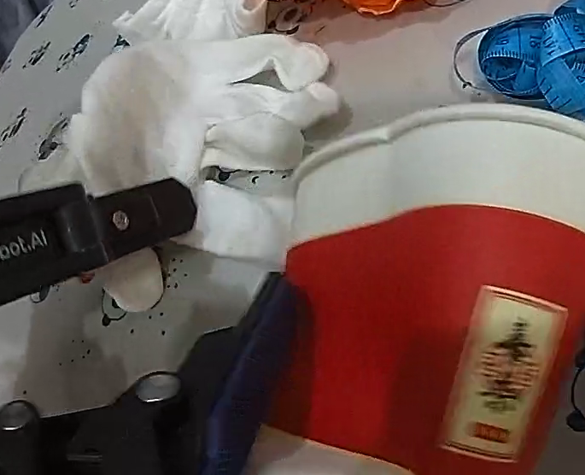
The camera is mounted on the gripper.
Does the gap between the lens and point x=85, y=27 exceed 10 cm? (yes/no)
yes

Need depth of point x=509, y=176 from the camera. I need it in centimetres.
8.8 cm

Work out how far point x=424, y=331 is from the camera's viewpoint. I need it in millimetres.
91 mm

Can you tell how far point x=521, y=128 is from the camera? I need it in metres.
0.087 m

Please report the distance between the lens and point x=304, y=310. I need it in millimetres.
109 mm

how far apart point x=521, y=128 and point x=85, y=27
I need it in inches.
14.3 in

